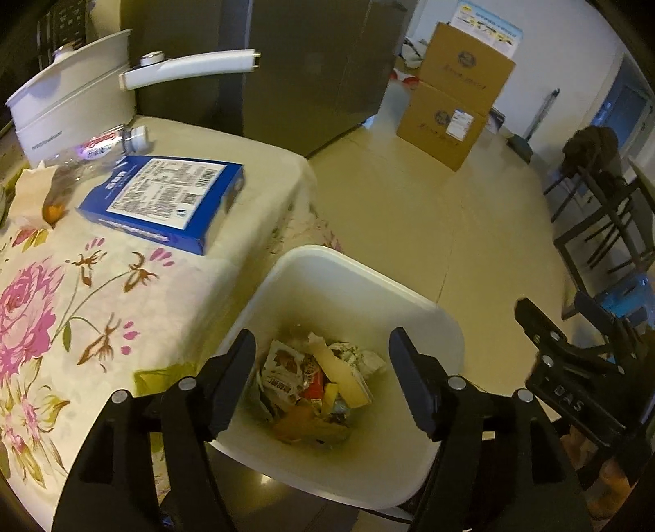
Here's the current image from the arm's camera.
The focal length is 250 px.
Which is closest to the camera between the blue box located at (163,200) and the white trash bin located at (360,270)? Answer: blue box
Quick one: depth of the spot at pixel (524,231), in mm? Number only. Answer: 863
How far into the scene is the spot located at (299,423), counting from the camera, in mm? Number only. Answer: 324
Measure the straight-line distance from the white trash bin located at (360,270) to the spot at pixel (264,61). Report lengths in mm. Number only. Answer: 380
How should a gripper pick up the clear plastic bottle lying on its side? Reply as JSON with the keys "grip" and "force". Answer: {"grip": "close the jaws across the sides of the bottle's body", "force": "gentle, so the thin plastic is not crushed"}
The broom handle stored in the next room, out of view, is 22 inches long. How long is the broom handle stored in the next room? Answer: 22 inches
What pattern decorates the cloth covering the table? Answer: It has a floral pattern of pink blooms with leaves and stems on a pale background.
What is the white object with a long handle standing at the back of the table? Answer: It is a white cooking pot with a lid.
